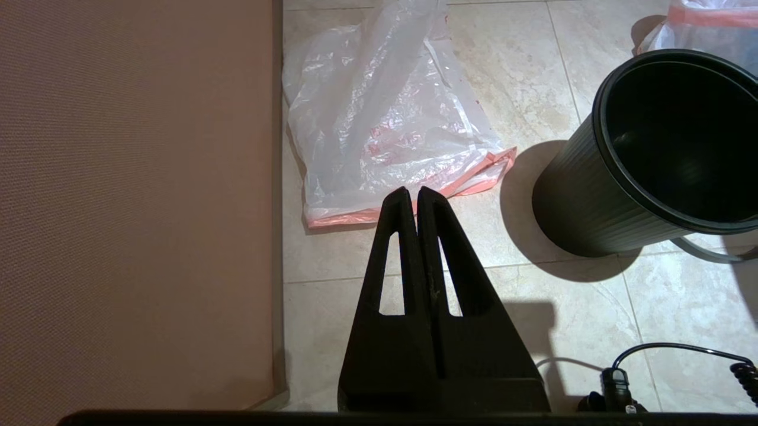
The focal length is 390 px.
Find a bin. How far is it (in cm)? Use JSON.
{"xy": [669, 148], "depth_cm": 62.4}
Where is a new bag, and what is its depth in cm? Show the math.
Position in the image: (384, 118)
Edges: (291, 139), (470, 84)
Apparent span = √((470 - 291)² + (139 - 84)²) = 187 px
Actual span ≈ 37.9 cm
Depth = focal length · actual span / apparent span = 390 · 37.9 / 187 = 79.0 cm
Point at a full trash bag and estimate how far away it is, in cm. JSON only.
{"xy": [710, 23], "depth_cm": 71.5}
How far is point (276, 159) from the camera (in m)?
0.692
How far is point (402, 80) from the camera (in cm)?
73.7
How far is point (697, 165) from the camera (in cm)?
59.1
